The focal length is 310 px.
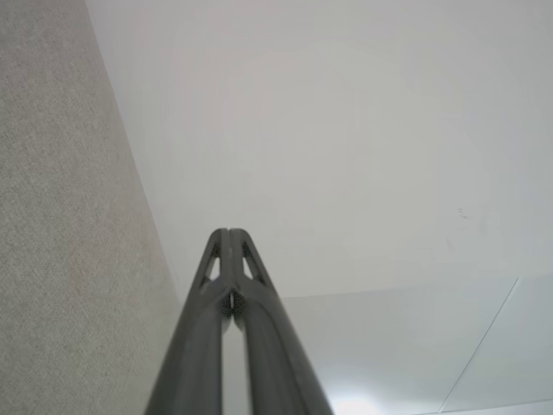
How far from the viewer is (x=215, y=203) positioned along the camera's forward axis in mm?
681

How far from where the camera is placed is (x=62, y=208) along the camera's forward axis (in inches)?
8.70

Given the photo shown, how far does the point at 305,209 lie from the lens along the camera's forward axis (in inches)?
26.80

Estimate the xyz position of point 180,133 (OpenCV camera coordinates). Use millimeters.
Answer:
(-181, -140, 573)

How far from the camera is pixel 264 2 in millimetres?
445

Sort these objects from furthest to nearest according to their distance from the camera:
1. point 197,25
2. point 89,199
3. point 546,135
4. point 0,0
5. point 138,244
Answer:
point 546,135
point 197,25
point 138,244
point 89,199
point 0,0

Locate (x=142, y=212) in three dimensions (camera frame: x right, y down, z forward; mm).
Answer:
(-184, 7, 417)

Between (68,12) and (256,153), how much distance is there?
388 millimetres

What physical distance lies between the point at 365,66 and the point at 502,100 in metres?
0.219

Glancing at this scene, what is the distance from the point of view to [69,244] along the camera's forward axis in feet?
0.744

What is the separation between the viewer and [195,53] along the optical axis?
485 mm

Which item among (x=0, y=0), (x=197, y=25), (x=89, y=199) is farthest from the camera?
(x=197, y=25)

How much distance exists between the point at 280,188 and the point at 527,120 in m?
0.419

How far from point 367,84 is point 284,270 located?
485 mm

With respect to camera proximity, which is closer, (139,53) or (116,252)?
(116,252)

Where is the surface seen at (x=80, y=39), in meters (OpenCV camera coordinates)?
(-0.189, -0.164, 0.273)

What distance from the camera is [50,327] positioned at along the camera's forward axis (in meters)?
0.200

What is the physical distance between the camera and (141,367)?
0.348m

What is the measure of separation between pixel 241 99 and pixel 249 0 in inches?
5.95

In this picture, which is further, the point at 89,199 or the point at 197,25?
the point at 197,25

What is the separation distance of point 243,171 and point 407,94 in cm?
31.1

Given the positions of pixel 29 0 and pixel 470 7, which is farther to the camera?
pixel 470 7

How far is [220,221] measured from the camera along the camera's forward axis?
70.7 cm
